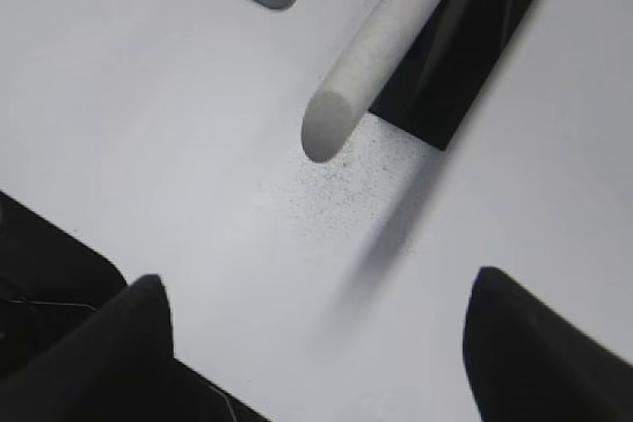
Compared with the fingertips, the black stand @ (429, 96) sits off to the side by 7.2 centimeters to the right.
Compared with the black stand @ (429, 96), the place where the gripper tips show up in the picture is lower.
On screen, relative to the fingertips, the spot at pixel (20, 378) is lower.
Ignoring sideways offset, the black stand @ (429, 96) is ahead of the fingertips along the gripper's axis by 24.9 centimeters.
